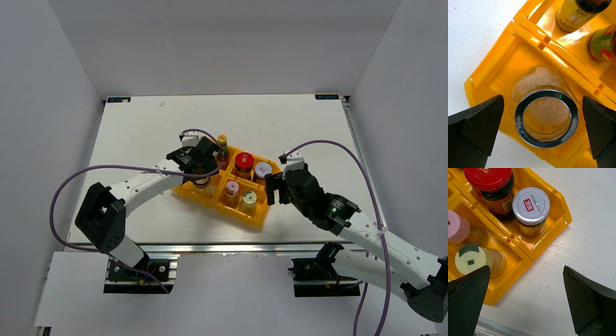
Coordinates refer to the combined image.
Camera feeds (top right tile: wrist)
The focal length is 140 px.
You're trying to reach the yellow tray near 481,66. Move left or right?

Left, that's it.

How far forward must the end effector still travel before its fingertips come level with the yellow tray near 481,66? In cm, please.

6.2 cm ahead.

